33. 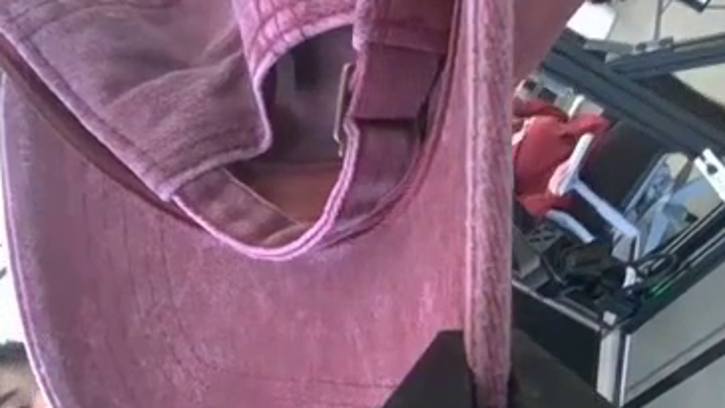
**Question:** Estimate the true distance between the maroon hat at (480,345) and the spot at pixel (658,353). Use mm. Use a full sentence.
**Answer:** A string stretched from the maroon hat at (480,345) to the spot at pixel (658,353) would measure 726 mm.

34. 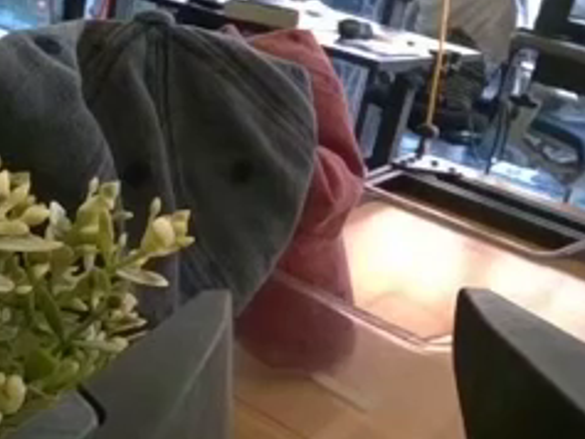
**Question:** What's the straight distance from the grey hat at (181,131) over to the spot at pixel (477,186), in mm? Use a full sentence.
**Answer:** The distance of the grey hat at (181,131) from the spot at pixel (477,186) is about 594 mm.

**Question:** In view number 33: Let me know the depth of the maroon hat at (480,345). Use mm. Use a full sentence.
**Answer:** In camera coordinates, the maroon hat at (480,345) has a depth of 84 mm.

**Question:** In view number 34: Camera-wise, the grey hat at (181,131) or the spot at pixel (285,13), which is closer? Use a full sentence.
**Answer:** Looking at the grey hat at (181,131) and the spot at pixel (285,13), what sits nearer the lens is the grey hat at (181,131).

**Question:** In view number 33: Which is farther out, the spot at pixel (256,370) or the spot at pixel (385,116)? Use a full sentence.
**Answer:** Comparing the spot at pixel (256,370) with the spot at pixel (385,116), the object at greater depth is the spot at pixel (256,370).

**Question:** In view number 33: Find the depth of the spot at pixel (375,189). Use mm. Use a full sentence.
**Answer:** The picture puts the spot at pixel (375,189) at a depth of 151 mm.

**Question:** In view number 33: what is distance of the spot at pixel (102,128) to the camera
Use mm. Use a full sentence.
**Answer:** From the look of it, the spot at pixel (102,128) is 173 mm from the camera.

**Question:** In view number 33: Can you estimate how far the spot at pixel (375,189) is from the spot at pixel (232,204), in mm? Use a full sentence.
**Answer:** The real-world distance between the spot at pixel (232,204) and the spot at pixel (375,189) is approximately 44 mm.

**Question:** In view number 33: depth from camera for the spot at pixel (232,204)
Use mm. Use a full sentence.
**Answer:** The camera is separated from the spot at pixel (232,204) by 174 mm.

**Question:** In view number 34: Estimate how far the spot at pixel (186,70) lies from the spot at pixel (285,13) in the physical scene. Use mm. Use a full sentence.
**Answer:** The segment joining the spot at pixel (285,13) and the spot at pixel (186,70) has a length of 1951 mm.

